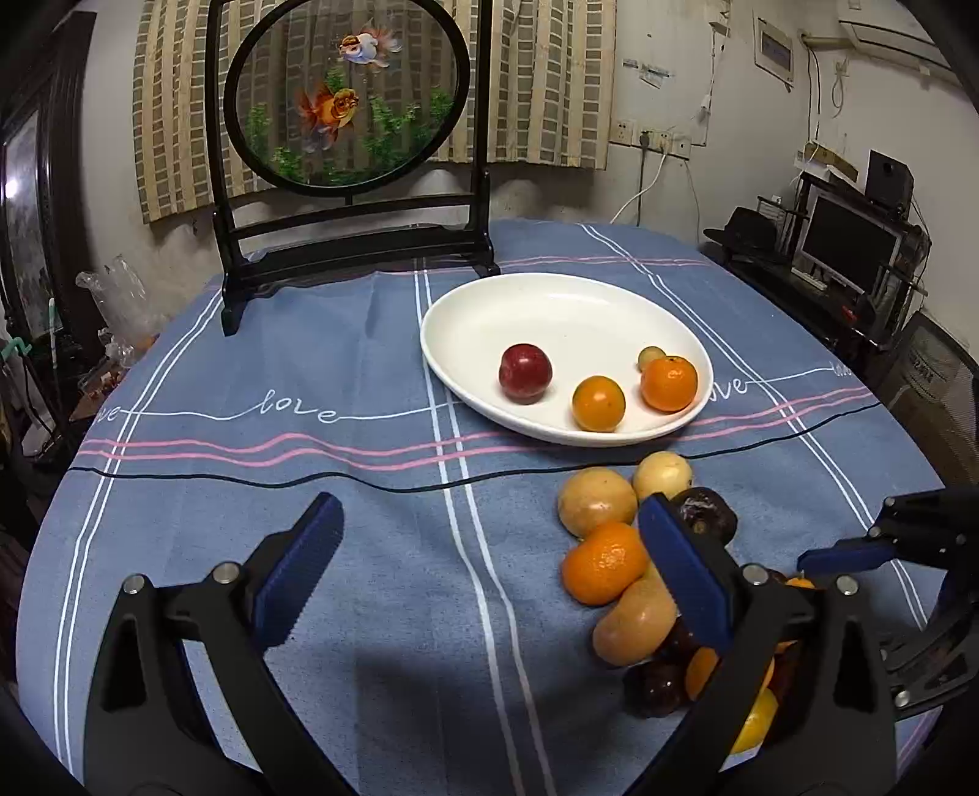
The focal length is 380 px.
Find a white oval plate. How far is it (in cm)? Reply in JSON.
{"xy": [593, 327], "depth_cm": 37.6}
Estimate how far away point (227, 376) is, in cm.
30.1
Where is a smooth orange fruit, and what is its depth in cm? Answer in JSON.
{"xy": [667, 385], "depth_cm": 25.8}
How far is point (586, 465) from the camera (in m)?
0.245
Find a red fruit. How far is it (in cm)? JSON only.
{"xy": [525, 366], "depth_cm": 26.2}
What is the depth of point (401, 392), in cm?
29.3
